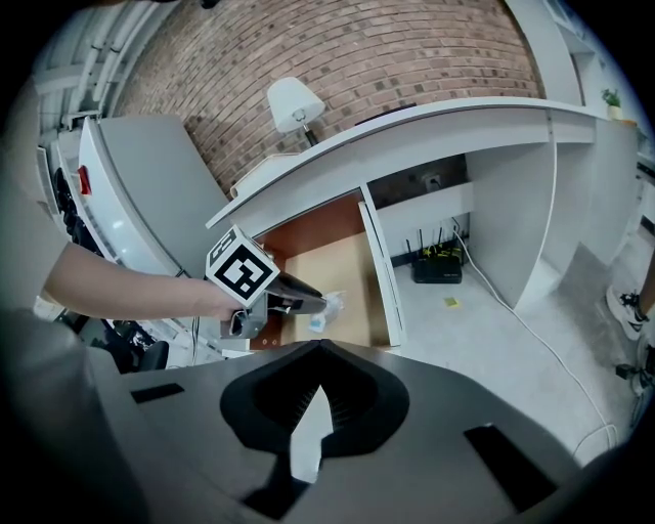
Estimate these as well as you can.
camera to point (x=321, y=157) distance pls
In camera coordinates, point (x=321, y=157) has a depth of 23.8 cm.
How far back from the lens is point (x=256, y=322)?
The camera is separated from point (x=256, y=322) by 19.9 cm.
At which pixel can you see the wrapper, and how far away, in cm? Don't guess: give "can't see it" if it isn't shown.
(x=322, y=316), 27.2 cm
